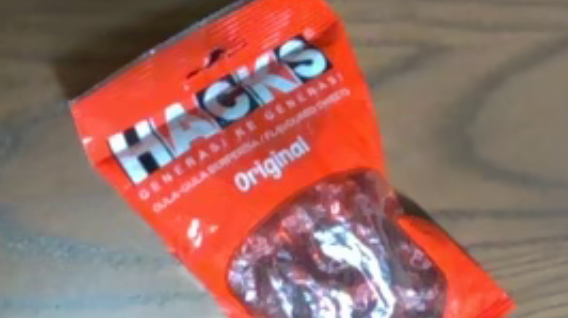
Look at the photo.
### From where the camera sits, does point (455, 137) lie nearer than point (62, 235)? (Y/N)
N

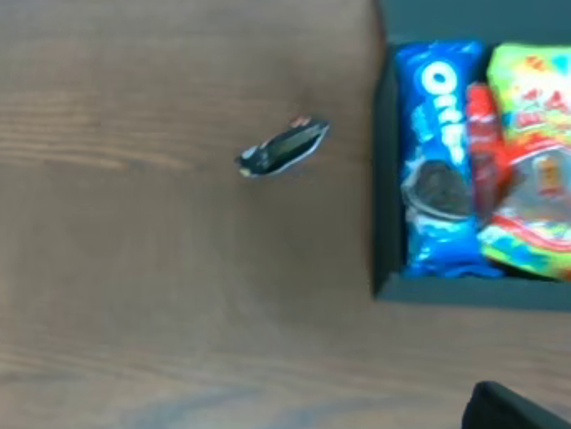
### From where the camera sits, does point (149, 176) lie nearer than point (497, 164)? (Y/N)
N

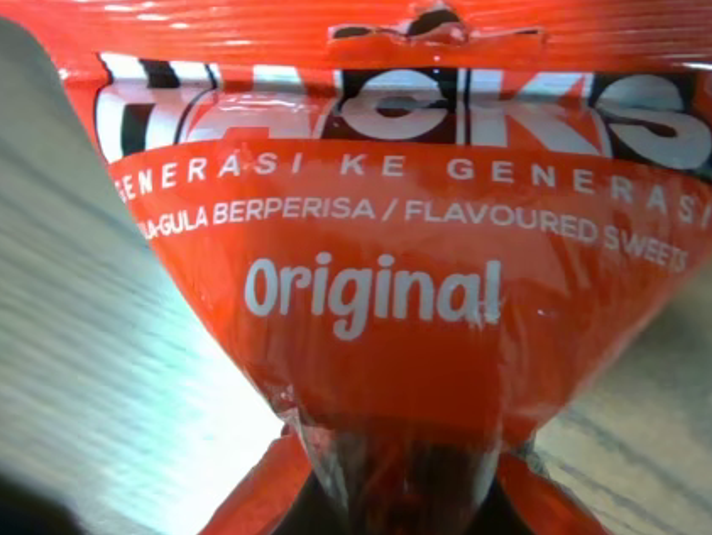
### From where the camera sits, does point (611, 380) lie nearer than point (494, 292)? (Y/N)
N

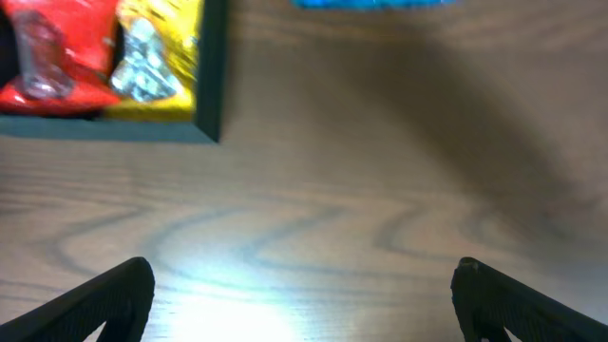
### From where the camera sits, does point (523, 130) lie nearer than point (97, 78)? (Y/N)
N

